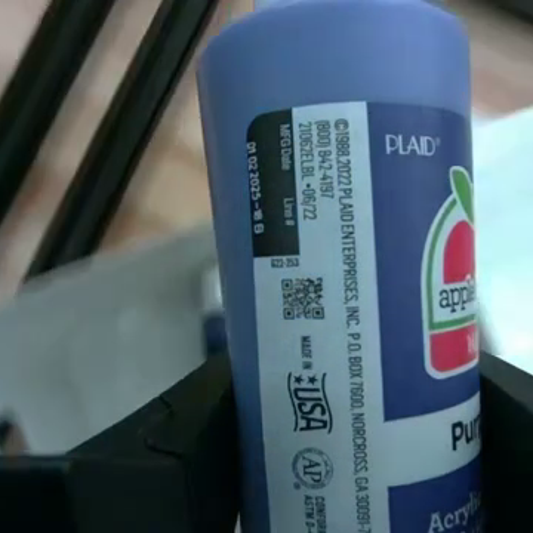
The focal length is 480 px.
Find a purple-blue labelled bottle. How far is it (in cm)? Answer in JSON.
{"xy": [336, 74], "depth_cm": 6.3}
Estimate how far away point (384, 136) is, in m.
0.064
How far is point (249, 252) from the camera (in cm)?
6.8
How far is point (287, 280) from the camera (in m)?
0.066
